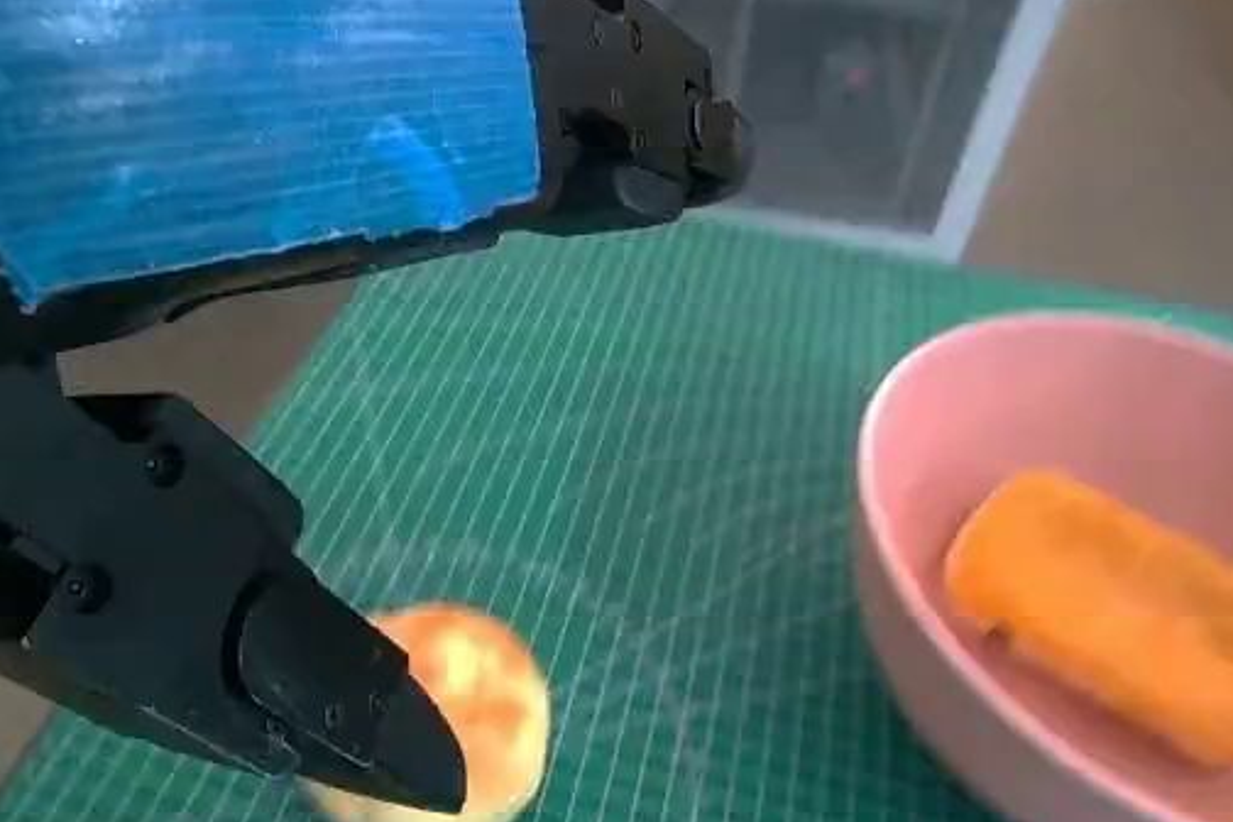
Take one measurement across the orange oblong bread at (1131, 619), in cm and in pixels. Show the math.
True size ≈ 5.7 cm
Edges: (1086, 697), (1182, 534)
Size in pixels = √((1182 − 1086)² + (697 − 534)²) = 189 px
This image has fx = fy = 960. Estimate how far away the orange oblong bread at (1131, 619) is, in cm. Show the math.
Distance = focal length × true size ÷ size in pixels = 960 × 5.7 ÷ 189 = 29.0 cm
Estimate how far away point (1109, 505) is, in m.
0.297
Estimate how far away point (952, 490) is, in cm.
34.2
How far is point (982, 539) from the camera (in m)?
0.300
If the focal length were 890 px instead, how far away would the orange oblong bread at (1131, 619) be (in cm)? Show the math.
Distance = focal length × true size ÷ size in pixels = 890 × 5.7 ÷ 189 = 26.8 cm
